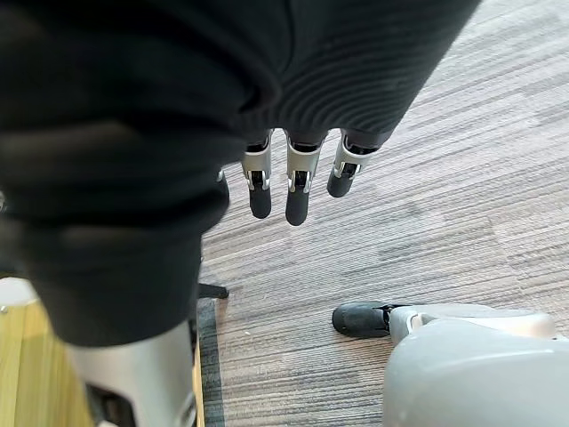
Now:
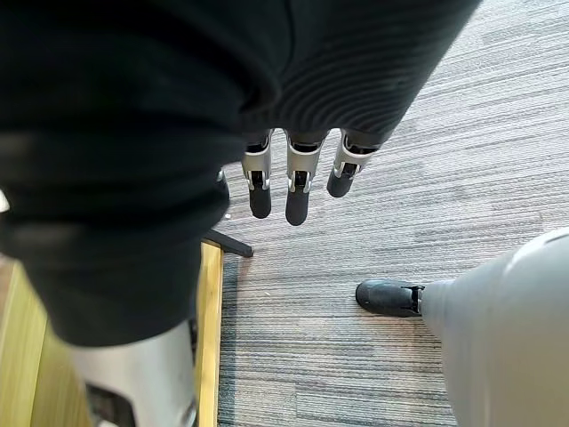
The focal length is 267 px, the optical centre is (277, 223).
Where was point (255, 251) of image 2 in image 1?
[230, 290]
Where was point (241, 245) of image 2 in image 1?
[213, 288]
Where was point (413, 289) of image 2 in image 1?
[384, 309]
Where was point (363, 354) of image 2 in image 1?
[349, 381]
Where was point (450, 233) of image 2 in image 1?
[410, 248]
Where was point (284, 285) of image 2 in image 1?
[263, 321]
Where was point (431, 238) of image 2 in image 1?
[394, 255]
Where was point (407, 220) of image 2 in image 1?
[369, 240]
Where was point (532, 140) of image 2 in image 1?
[470, 150]
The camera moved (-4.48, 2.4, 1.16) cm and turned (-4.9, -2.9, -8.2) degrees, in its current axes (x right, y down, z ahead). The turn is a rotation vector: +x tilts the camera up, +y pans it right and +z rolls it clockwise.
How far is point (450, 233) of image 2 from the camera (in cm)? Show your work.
In image 1: (410, 248)
Lens distortion: small
With the camera's turn undone = (410, 248) rotated by (4.9, 2.9, 8.2) degrees = (423, 246)
Shift in x = 423 - 450 = -27 px
Pixels from centre = 423 - 277 = 146 px
Depth = (focal length * move right - pixels from centre * move ahead) / shift = (267 * (-4.48) - 146 * 1.16) / (-27) = (-1196.16 - 169.36) / (-27) = -1365.52 / (-27) = 50.6 cm
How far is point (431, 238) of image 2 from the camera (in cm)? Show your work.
In image 1: (394, 255)
Lens distortion: small
With the camera's turn undone = (394, 255) rotated by (4.9, 2.9, 8.2) degrees = (405, 250)
Shift in x = 405 - 431 = -26 px
Pixels from centre = 405 - 277 = 128 px
Depth = (focal length * move right - pixels from centre * move ahead) / shift = (267 * (-4.48) - 128 * 1.16) / (-26) = (-1196.16 - 148.48) / (-26) = -1344.64 / (-26) = 51.7 cm
